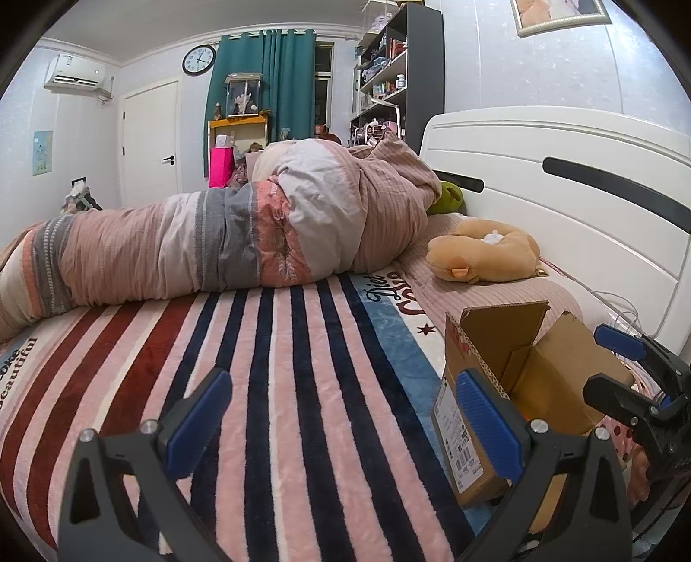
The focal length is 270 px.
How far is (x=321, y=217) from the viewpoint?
21.95 inches

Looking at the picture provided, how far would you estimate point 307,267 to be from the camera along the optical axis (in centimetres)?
62.9

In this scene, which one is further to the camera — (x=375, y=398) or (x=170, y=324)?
(x=170, y=324)

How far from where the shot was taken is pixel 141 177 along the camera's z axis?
7.446ft

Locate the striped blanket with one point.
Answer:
[281, 368]

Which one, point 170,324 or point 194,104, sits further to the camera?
point 194,104

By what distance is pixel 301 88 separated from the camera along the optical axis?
217.5cm

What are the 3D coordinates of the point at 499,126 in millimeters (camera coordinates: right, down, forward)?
(588, -628, 734)

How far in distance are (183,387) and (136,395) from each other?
0.297 feet

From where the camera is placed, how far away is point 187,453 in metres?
0.06

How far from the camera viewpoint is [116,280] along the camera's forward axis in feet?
1.49

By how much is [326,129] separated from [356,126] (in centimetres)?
40.1

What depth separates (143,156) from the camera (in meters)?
2.15

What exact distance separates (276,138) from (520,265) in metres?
2.73

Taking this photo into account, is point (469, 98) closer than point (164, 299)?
No

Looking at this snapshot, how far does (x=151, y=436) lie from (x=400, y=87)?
179.9 centimetres

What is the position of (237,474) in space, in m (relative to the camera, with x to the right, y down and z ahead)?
(-0.124, 0.212, 0.236)

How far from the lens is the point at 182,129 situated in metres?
2.16
